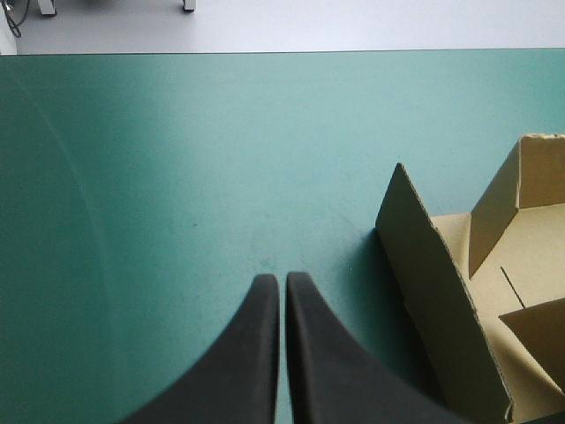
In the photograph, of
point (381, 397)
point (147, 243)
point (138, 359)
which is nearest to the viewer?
point (381, 397)

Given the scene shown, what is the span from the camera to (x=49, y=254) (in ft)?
1.204

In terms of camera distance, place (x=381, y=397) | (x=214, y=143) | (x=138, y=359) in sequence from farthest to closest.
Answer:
(x=214, y=143), (x=138, y=359), (x=381, y=397)

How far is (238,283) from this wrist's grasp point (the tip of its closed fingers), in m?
0.260

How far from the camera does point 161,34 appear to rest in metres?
1.792

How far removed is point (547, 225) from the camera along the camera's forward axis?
0.457m

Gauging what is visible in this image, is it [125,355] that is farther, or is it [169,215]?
[169,215]

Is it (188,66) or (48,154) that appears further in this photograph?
(188,66)

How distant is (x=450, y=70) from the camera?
0.611 meters

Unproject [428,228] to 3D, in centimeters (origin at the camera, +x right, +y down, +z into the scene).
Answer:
(11.1, 2.8, 32.4)

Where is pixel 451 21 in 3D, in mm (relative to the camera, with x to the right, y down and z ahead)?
(814, -798, 2080)

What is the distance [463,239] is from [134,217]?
0.304 metres

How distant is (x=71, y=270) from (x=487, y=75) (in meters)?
0.573

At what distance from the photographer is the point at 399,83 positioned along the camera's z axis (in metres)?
0.576

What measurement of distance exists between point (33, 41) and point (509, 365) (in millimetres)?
1866

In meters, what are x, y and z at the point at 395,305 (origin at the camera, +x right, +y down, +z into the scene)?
(0.101, 0.100, 0.380)

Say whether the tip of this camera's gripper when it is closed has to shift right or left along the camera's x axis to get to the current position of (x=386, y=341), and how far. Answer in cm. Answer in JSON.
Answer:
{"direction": "right", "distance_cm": 8.6}

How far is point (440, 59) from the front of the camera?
0.623 metres

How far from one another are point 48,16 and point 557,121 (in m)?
1.859

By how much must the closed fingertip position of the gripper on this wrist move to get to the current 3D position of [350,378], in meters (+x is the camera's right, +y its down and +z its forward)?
(0.010, -0.002, -0.050)

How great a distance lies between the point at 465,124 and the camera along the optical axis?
0.542m

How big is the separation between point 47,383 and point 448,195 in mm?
399

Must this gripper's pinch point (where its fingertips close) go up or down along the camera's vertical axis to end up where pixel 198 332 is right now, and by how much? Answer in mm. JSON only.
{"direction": "down", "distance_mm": 80}

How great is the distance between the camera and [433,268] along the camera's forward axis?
32.4 centimetres

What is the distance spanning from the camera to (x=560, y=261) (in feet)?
1.419
